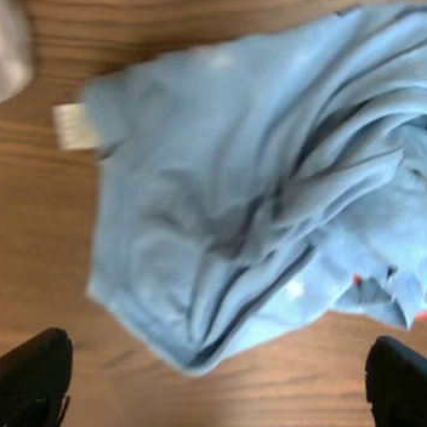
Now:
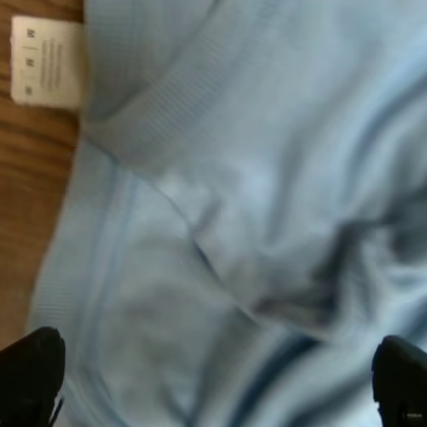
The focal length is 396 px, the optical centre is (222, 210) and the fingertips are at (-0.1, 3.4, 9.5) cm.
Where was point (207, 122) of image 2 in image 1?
[163, 147]
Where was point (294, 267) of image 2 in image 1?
[229, 224]
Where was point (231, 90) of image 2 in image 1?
[172, 128]
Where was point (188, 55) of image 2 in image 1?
[142, 115]
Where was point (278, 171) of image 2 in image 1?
[210, 169]
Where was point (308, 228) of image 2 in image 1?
[232, 201]
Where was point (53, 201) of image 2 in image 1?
[94, 199]
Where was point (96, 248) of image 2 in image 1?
[119, 222]
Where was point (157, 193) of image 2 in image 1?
[145, 189]
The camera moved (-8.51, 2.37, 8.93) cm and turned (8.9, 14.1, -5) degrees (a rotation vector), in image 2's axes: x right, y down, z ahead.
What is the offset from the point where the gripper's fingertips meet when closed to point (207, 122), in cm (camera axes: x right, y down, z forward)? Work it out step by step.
In image 1: (163, 147)
Lens distortion: small
Corrected for the turn = (163, 147) rotated by (-8.9, -14.1, 5) degrees = (62, 198)
Parallax in x = 62 − 207 = -145 px
Pixels from centre = 62 − 222 = -160 px
Depth = (focal length × move right − pixels from centre × move ahead) ÷ parallax = (396 × (-8.51) − (-160) × 8.93) ÷ (-145) = (-3369.96 − (-1428.8)) ÷ (-145) = -1941.16 ÷ (-145) = 13.4 cm
Right of the camera = (x − centre x) × depth ÷ focal length = (207 − 222) × 13.4 ÷ 396 = -0.5 cm
Down from the camera = (y − centre y) × depth ÷ focal length = (122 − 210) × 13.4 ÷ 396 = -3.0 cm
Offset = (right, down, depth) − fingertips = (-0.5, -3.0, 13.4) − (-0.1, 3.4, 9.5) = (-0.4, -6.4, 3.9) cm
Between the fingers? no
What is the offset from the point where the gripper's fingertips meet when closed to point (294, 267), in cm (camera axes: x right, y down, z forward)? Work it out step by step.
In image 1: (229, 224)
Lens distortion: small
Corrected for the turn = (229, 224) rotated by (-8.9, -14.1, 5) degrees = (125, 284)
Parallax in x = 125 − 294 = -169 px
Pixels from centre = 125 − 222 = -97 px
Depth = (focal length × move right − pixels from centre × move ahead) ÷ parallax = (396 × (-8.51) − (-97) × 8.93) ÷ (-169) = (-3369.96 − (-866.21)) ÷ (-169) = -2503.75 ÷ (-169) = 14.8 cm
Right of the camera = (x − centre x) × depth ÷ focal length = (294 − 222) × 14.8 ÷ 396 = 2.7 cm
Down from the camera = (y − centre y) × depth ÷ focal length = (267 − 210) × 14.8 ÷ 396 = 2.1 cm
Offset = (right, down, depth) − fingertips = (2.7, 2.1, 14.8) − (-0.1, 3.4, 9.5) = (2.8, -1.3, 5.3) cm
Between the fingers? no
